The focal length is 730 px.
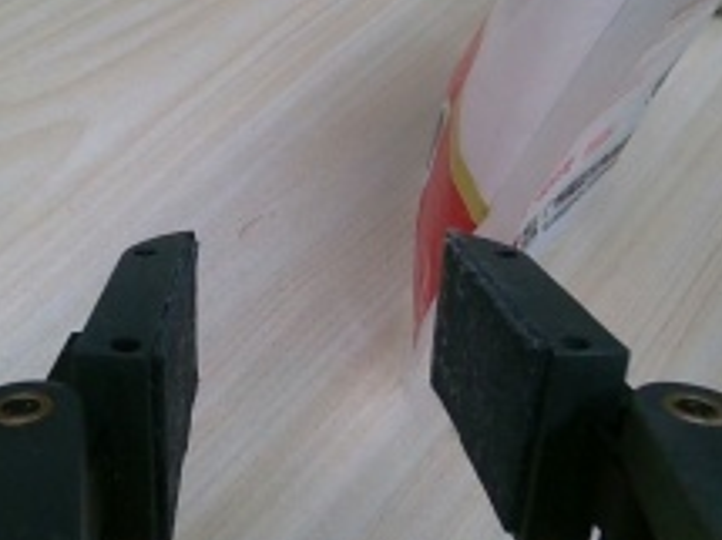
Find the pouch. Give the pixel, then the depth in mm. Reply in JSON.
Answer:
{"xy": [582, 45], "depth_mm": 104}

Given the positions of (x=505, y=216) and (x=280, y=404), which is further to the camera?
(x=280, y=404)

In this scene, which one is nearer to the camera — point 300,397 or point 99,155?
point 300,397

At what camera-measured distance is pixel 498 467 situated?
0.092m

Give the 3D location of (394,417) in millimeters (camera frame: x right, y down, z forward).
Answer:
(8, 35, 175)

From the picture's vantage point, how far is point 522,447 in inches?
3.34

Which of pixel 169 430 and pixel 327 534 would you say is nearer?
pixel 169 430

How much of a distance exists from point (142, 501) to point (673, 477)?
5.4 cm

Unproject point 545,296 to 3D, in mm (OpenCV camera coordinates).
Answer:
(22, 3, 93)

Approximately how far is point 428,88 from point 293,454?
0.130 meters

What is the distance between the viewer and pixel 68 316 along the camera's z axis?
0.560 ft

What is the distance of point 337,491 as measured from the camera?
0.162 meters

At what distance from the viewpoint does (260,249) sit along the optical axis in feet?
0.633

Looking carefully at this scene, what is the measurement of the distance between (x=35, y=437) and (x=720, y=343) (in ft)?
0.622

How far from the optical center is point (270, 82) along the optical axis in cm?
22.7

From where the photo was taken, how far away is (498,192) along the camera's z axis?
112 mm

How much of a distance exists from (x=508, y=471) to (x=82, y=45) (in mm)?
192

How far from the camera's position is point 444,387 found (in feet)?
0.378
